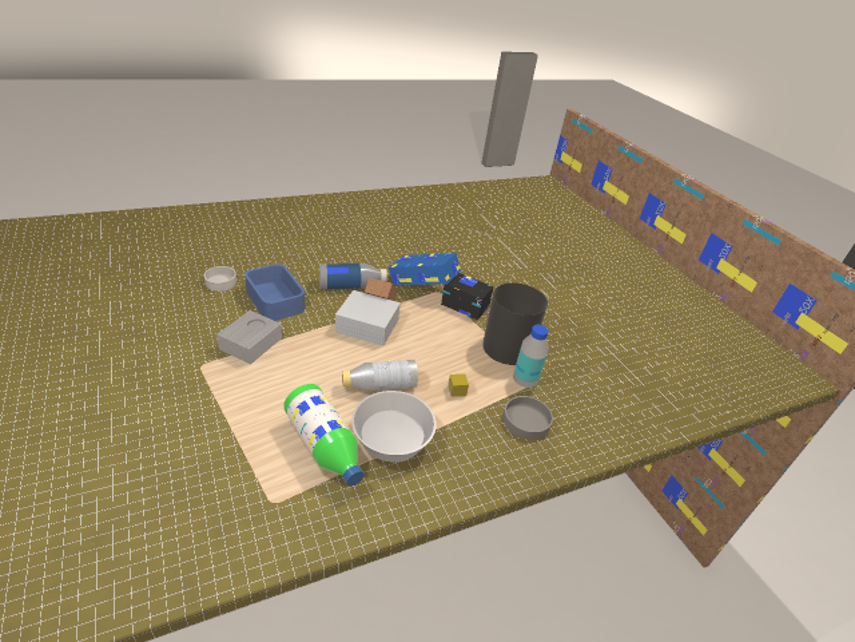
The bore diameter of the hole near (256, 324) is 3.4 centimetres.
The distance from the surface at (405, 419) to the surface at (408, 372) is 8.7 centimetres.
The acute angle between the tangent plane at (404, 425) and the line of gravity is 90 deg.
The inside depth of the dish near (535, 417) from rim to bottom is 1.7 centimetres.
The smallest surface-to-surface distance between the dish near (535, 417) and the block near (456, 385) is 7.5 centimetres.
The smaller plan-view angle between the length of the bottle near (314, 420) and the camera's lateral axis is 55 deg.
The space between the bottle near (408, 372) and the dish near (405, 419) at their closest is 2.8 centimetres.
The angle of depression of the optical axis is 38 deg.
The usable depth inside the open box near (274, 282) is 4.1 centimetres.
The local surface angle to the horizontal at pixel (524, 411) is 1 deg.
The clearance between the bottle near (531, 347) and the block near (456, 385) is 10.6 centimetres.
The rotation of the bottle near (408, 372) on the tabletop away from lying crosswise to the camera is 13 deg.
